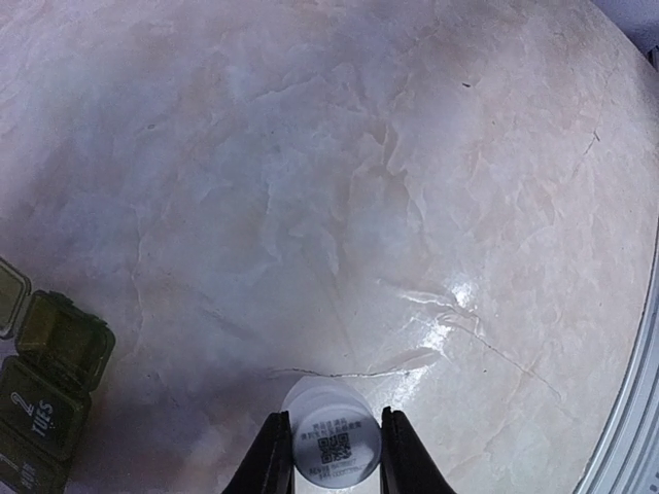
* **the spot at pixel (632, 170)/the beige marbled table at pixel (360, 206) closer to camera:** The beige marbled table at pixel (360, 206)
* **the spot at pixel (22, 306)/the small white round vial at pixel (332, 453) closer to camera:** The small white round vial at pixel (332, 453)
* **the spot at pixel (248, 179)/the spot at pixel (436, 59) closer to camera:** The spot at pixel (248, 179)
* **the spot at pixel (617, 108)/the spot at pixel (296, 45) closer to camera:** The spot at pixel (296, 45)
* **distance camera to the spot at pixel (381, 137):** 17.3 cm
